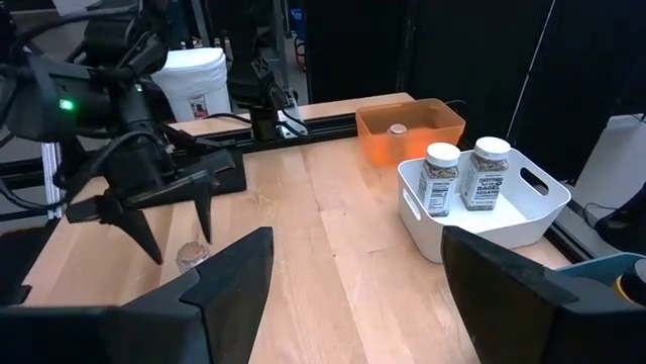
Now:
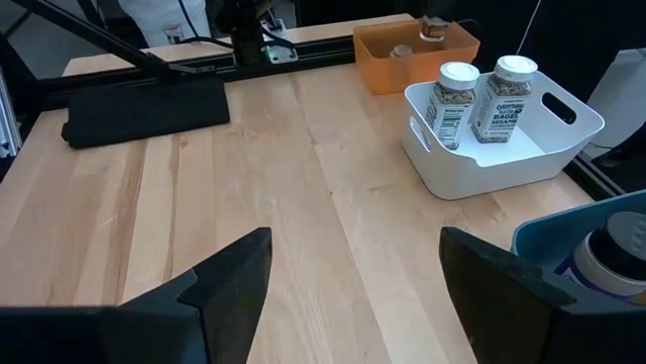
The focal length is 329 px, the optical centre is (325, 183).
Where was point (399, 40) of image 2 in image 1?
[396, 119]
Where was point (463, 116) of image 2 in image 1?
[450, 188]
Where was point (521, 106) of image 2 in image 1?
[500, 179]
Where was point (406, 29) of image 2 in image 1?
[402, 109]
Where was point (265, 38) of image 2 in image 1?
[280, 116]
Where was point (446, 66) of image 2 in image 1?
[432, 147]
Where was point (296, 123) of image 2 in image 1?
[304, 191]
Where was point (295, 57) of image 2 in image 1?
[305, 132]
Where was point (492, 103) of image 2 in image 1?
[475, 177]
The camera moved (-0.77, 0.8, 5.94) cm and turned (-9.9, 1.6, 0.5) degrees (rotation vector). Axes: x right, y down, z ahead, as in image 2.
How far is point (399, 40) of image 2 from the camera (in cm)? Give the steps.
In image 1: (396, 119)
Lens distortion: small
With the camera's turn undone = (396, 119) rotated by (9.9, -1.6, -0.5) degrees = (389, 57)
Shift in y = 57 - 40 = 17 px
Pixels from centre = 57 - 183 = -126 px
Depth = (focal length · move down - pixels from centre · move ahead) / shift = (329 · 0.8 - (-126) · 5.94) / 17 = (263.2 - (-748.44)) / 17 = 1011.64 / 17 = 59.5 cm
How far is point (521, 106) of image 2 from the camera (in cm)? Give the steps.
In image 1: (500, 179)
Lens distortion: small
With the camera's turn undone = (500, 179) rotated by (9.9, -1.6, -0.5) degrees = (491, 120)
Shift in x = 491 - 521 = -30 px
Pixels from centre = 491 - 325 = 166 px
Depth = (focal length · move right - pixels from centre · move ahead) / shift = (329 · (-0.77) - 166 · 5.94) / (-30) = (-253.33 - 986.04) / (-30) = -1239.37 / (-30) = 41.3 cm
